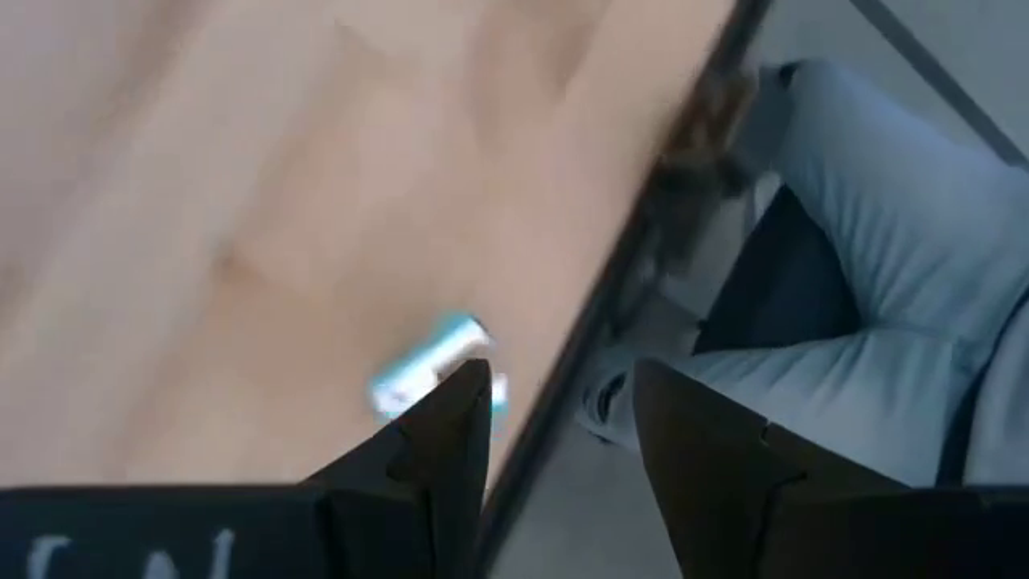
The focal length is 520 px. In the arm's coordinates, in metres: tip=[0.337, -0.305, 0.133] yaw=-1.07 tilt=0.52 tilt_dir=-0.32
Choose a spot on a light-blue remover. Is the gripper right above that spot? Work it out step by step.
Light-blue remover: pixel (436, 362)
Spot straight below the gripper: (426, 335)
Error right in the picture ≈ 0.003 m
Error up in the picture ≈ -0.011 m
Picture right, in the arm's axes = (cos(yaw), sin(yaw)) = (cos(-1.07), sin(-1.07)) = (0.480, -0.877)
Picture up, in the arm's axes = (-sin(yaw), cos(yaw)) = (0.877, 0.480)
Move = error right × picture right + error up × picture up = 0.003 × (0.480, -0.877) + (-0.011) × (0.877, 0.480) = (-0.008, -0.008) m
Target = tip + move = (0.337, -0.305) + (-0.008, -0.008) = (0.329, -0.313) m
Distance to move = √((-0.008)² + (-0.008)²) = 0.011 m
Lined up (within 0.02 m)? 0.011 < 0.02, so yes
